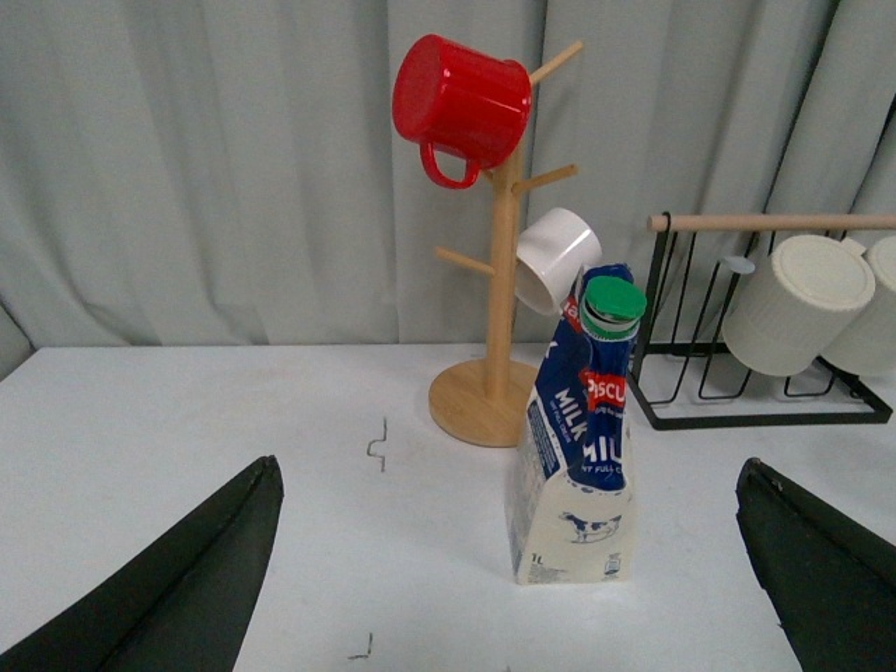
Q1. Which direction should the cup be nudged, right or left, to bring it sideways toward the green cap located at (x=613, y=304) in the picture?
A1. Right

Q2. If a visual-servo error is the cup's pixel position minus the green cap located at (x=613, y=304)'s, does the x part of that error point left or right?
A2. Left

